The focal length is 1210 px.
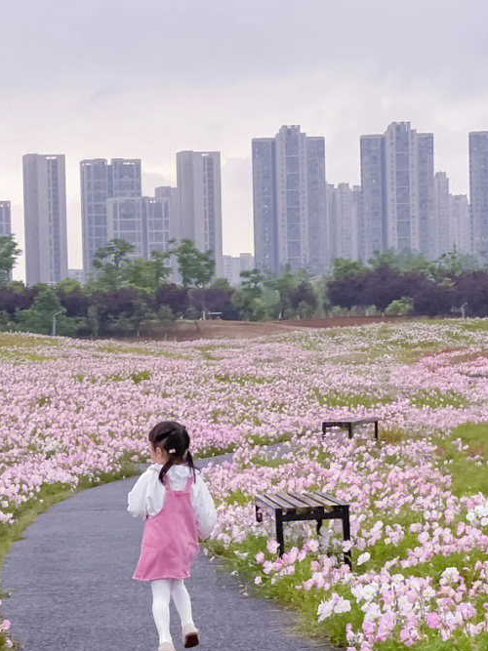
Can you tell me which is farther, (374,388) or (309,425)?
(374,388)

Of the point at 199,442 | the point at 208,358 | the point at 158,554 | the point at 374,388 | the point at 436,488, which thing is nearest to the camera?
the point at 158,554

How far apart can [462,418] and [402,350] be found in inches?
1426

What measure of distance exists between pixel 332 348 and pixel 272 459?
154ft

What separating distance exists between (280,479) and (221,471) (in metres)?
2.38

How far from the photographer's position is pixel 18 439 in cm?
2273

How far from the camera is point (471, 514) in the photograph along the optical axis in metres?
11.6

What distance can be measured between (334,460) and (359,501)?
4446 mm

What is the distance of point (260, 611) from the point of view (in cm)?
1055

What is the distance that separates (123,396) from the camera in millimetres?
31675

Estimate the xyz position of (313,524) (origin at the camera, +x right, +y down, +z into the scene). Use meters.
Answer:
(0.81, 2.30, 13.86)

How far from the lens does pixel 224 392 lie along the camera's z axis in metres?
35.1

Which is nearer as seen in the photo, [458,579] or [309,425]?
[458,579]

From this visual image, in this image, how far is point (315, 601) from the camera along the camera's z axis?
10.3 m

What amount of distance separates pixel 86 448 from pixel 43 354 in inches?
1301

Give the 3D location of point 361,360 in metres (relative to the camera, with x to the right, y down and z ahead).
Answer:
(5.49, 1.69, 57.12)

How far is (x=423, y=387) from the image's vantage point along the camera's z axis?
3745 cm

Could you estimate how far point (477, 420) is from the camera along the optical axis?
27.1m

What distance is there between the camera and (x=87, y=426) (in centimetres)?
2508

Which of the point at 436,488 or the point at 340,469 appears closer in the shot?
the point at 436,488

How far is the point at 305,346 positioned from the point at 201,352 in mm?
6583

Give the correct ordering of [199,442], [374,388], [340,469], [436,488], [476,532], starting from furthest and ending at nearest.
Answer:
[374,388] > [199,442] > [340,469] > [436,488] > [476,532]

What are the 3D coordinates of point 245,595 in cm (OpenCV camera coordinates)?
(2, 256, 1130)
